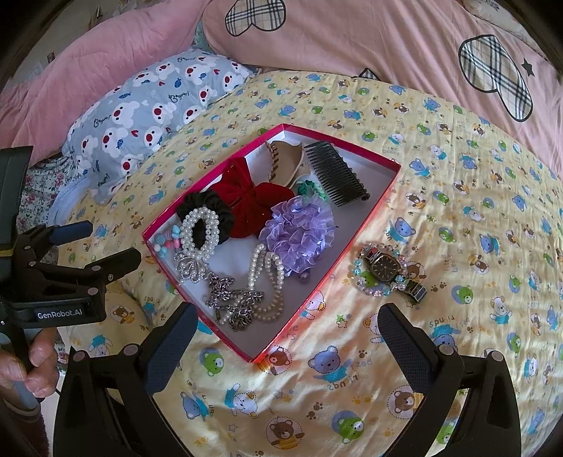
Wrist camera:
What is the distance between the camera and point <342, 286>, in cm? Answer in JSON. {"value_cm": 20.8}
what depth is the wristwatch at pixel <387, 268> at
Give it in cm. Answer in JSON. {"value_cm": 20.9}
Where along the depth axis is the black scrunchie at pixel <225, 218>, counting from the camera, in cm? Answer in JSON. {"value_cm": 23.6}
